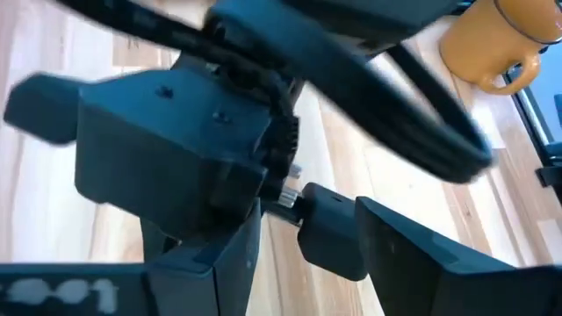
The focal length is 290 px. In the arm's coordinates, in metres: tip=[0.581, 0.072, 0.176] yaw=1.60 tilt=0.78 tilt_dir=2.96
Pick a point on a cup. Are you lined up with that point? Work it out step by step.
Cup: pixel (496, 38)
Going straight down, the gripper lands at: (258, 253)
Gap right in the picture ≈ 0.285 m
Gap up in the picture ≈ 0.259 m
Picture right, in the arm's axes = (cos(yaw), sin(yaw)) = (cos(1.60), sin(1.60)) = (-0.029, 1.000)
Picture up, in the arm's axes = (-sin(yaw), cos(yaw)) = (-1.000, -0.029)
Move = gap right × picture right + gap up × picture up = 0.285 × (-0.029, 1.000) + 0.259 × (-1.000, -0.029) = (-0.267, 0.277) m
Target = tip + move = (0.581, 0.072) + (-0.267, 0.277) = (0.314, 0.349) m
Distance to move = √((-0.267)² + 0.277²) = 0.385 m
Lined up (within 0.02 m)? 0.385 ≥ 0.02, so no
